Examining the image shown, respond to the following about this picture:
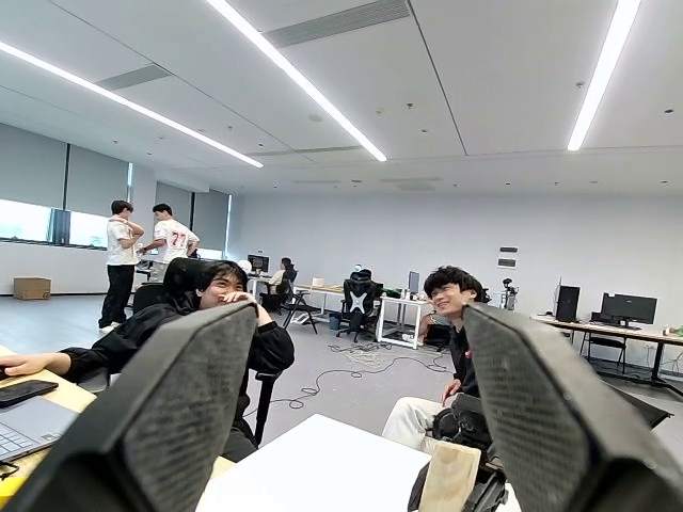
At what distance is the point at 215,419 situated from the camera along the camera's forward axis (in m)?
0.072

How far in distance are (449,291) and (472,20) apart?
1.837 m

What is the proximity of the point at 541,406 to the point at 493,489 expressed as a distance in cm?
30.9

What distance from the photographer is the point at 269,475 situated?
0.586m

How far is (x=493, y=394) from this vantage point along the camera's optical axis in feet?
0.261

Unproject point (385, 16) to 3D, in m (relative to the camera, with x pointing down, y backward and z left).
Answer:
(-1.696, -2.074, -0.213)

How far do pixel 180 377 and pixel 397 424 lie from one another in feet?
4.495

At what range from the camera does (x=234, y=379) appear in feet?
0.265

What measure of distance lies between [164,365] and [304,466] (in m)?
0.660

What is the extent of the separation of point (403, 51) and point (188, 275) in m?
2.188

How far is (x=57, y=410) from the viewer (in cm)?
73.0

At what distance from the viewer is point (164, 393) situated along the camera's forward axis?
57mm

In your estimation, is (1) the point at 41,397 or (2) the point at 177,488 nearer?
(2) the point at 177,488

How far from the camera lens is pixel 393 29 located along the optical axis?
216.3cm

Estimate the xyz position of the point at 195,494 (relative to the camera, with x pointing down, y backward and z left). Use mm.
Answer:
(43, -66, 32)

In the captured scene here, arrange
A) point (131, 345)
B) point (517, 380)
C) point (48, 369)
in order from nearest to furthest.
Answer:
point (517, 380)
point (48, 369)
point (131, 345)

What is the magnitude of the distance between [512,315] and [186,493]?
79 mm

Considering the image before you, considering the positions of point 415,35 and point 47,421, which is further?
point 415,35

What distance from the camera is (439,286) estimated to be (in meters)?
1.394

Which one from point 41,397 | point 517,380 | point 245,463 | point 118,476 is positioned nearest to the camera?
point 118,476

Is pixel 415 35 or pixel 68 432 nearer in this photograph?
pixel 68 432

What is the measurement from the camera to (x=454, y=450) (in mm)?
282

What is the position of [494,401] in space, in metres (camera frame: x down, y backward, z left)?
(0.029, -0.079, -0.035)
